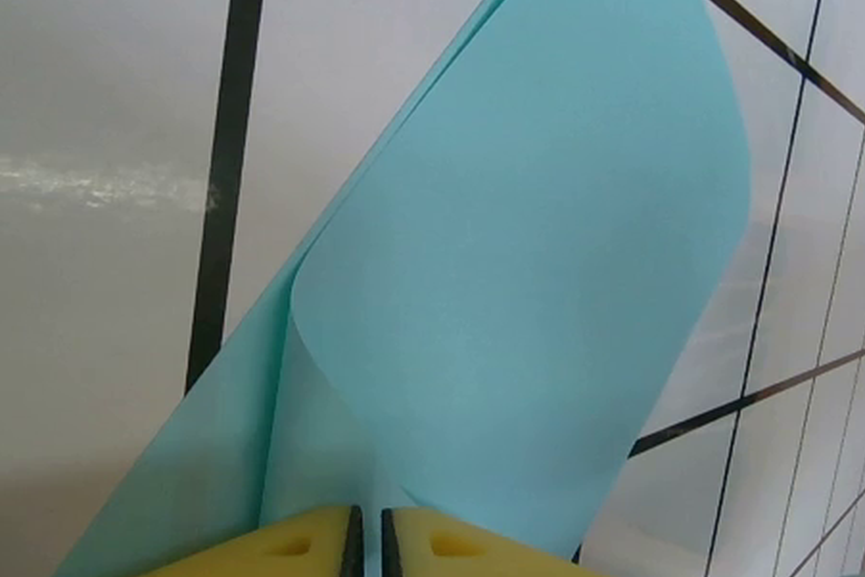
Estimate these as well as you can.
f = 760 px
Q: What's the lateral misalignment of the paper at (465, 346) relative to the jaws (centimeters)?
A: right 1.4 cm
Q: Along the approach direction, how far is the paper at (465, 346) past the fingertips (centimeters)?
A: approx. 2.7 cm
